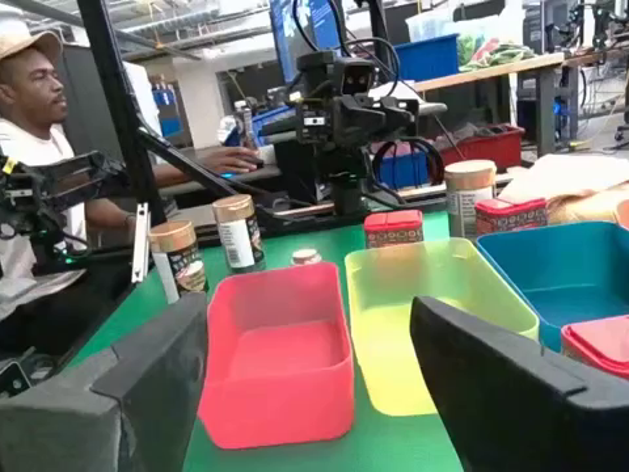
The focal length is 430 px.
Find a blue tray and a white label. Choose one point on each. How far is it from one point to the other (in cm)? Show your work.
Blue tray: at (589, 273), depth ≈ 42.1 cm
White label: at (233, 234), depth ≈ 61.1 cm
Difference in the image plane ≈ 37.4 cm
Depth difference = 61.1 − 42.1 = 19.0 cm
Total distance = √(difference in the image plane² + depth difference²) = √(37.4² + 19.0²) = 41.9 cm
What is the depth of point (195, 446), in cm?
32.2
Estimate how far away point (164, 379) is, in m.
0.077
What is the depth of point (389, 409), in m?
0.309
